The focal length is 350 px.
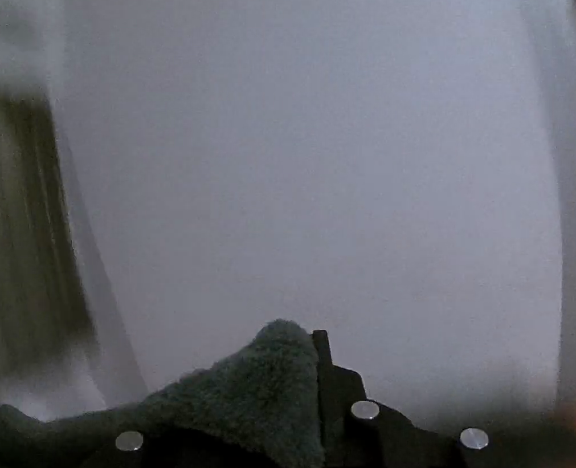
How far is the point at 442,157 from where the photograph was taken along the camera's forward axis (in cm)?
83.5

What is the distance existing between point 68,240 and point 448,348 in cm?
123.5

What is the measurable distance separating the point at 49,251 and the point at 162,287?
1.277ft

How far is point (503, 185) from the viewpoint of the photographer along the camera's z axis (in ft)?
2.74

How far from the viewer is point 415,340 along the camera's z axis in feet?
3.06

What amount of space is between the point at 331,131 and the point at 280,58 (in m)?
0.24

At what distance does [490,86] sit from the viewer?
0.77 m

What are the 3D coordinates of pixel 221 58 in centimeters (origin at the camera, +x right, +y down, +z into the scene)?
(-18.2, -47.5, 85.4)

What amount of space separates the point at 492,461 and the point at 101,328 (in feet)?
3.94

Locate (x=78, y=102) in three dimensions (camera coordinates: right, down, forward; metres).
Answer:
(-0.669, -0.422, 0.915)

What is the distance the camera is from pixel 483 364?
3.050ft

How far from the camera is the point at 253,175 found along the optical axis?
35.16 inches

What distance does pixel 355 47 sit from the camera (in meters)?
0.80

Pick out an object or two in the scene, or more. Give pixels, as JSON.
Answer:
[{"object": "cloth", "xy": [256, 400]}]

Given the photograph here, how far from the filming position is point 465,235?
86.9 cm
